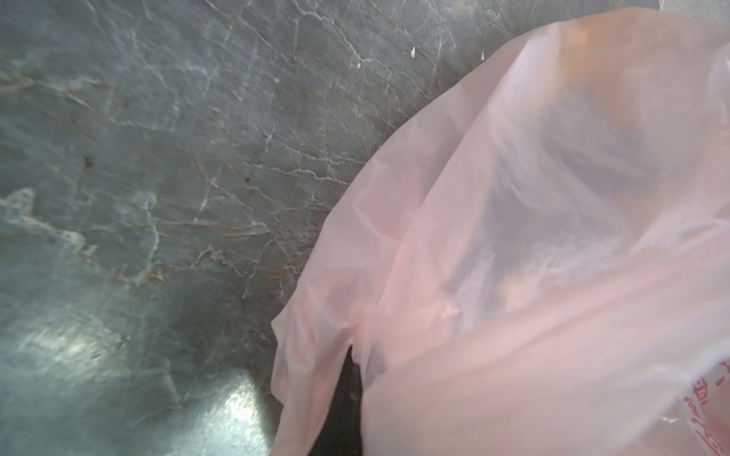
The surface at (191,299) and the surface at (71,100) sit about 62 millimetres from each other.
The scene depth at the surface at (191,299) is 87 millimetres.
The picture puts the surface at (75,215) at a depth of 72 millimetres.
